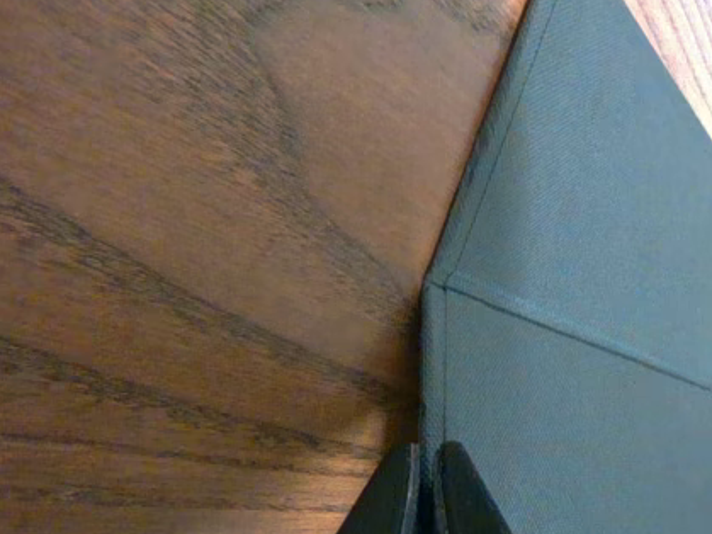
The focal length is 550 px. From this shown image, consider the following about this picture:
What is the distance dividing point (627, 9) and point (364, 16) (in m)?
0.083

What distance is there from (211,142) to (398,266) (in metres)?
0.042

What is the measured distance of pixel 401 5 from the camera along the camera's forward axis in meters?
0.094

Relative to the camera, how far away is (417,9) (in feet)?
0.316

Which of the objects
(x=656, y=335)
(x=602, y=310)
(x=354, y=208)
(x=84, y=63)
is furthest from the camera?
(x=656, y=335)

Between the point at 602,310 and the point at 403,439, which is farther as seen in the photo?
the point at 602,310

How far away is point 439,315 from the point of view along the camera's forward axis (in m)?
0.111

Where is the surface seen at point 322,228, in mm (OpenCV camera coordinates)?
(-5, -6, 94)

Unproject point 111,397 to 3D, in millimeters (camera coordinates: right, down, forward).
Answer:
(-33, 18, 79)

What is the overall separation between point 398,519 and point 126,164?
56 millimetres

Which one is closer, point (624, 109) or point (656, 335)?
point (624, 109)

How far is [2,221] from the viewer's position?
0.222ft

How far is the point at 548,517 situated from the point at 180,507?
0.324 feet

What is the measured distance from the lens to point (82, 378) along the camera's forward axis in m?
0.076

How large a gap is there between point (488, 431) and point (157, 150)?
91 mm

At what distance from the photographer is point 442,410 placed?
114 mm

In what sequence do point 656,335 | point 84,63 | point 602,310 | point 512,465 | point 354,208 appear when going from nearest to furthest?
point 84,63, point 354,208, point 512,465, point 602,310, point 656,335

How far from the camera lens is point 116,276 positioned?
0.076 metres

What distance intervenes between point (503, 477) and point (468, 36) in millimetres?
99

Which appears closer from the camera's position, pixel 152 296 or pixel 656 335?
pixel 152 296

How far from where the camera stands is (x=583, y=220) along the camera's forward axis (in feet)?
0.457

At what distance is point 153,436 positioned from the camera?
0.084 meters

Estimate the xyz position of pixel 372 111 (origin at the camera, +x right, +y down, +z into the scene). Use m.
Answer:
(0.003, -0.027, 0.096)
